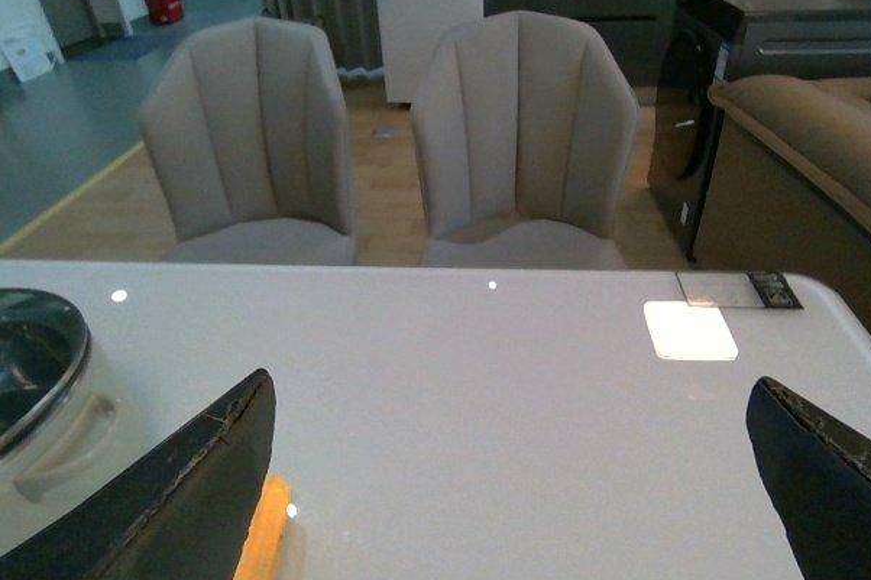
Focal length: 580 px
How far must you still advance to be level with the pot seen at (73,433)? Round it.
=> Around 19 cm.
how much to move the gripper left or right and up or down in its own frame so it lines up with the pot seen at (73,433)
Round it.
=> 26 cm to the left, 21 cm down.
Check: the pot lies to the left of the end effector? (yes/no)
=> Yes.
